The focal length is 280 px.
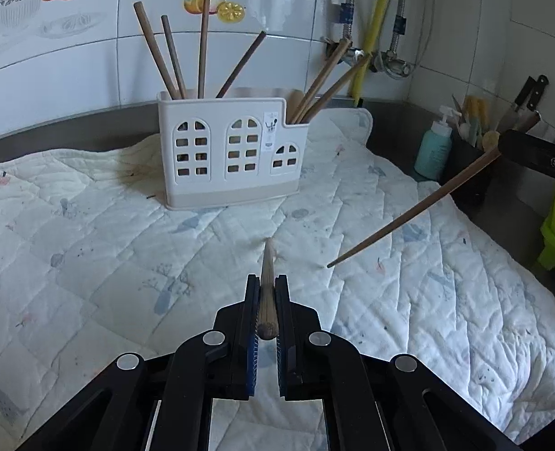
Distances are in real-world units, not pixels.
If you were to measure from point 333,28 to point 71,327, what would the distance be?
0.600 meters

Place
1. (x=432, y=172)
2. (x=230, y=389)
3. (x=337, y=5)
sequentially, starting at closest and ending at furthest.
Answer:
(x=230, y=389)
(x=337, y=5)
(x=432, y=172)

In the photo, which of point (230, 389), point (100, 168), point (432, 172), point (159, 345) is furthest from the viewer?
point (432, 172)

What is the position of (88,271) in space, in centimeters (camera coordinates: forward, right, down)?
(24.2, -19.7, 5.1)

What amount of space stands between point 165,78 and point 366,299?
29.6cm

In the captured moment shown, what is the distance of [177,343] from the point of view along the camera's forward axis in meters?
0.204

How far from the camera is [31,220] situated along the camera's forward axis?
28.0 centimetres

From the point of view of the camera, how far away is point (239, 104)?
0.952 feet

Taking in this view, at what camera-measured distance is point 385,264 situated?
305mm

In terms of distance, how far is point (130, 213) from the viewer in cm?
32.5

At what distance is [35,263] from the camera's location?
0.752 ft

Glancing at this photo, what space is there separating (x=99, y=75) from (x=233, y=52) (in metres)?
0.216

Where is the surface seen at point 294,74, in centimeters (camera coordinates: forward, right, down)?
(45.9, 3.4, -27.6)

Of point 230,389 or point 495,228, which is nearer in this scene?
point 230,389

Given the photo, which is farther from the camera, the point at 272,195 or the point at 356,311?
the point at 272,195

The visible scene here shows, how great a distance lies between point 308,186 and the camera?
0.426 m

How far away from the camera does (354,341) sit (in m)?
0.224

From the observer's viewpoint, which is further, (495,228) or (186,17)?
(495,228)

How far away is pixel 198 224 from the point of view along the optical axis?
327mm

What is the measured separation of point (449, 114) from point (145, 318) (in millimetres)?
620

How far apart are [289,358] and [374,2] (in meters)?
0.637

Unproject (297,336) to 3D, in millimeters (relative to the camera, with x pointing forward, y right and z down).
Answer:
(83, 7, 35)

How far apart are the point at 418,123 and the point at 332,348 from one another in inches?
26.85
